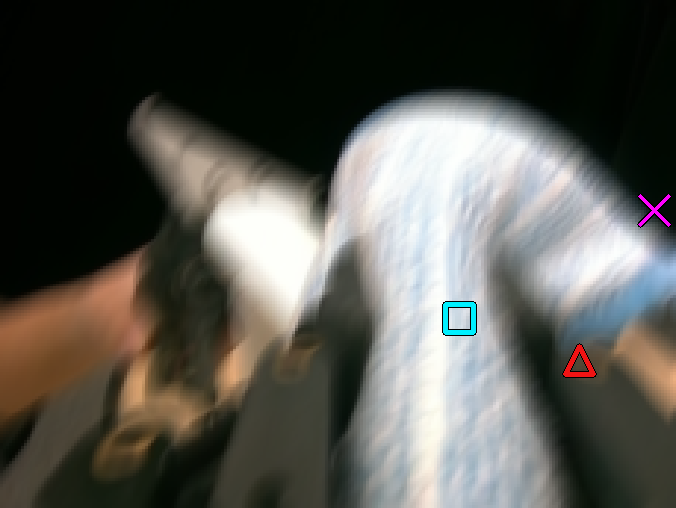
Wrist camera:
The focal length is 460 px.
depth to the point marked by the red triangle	0.068 metres
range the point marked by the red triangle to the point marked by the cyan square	0.020 metres
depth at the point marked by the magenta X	1.528 metres
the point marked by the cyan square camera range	0.071 metres
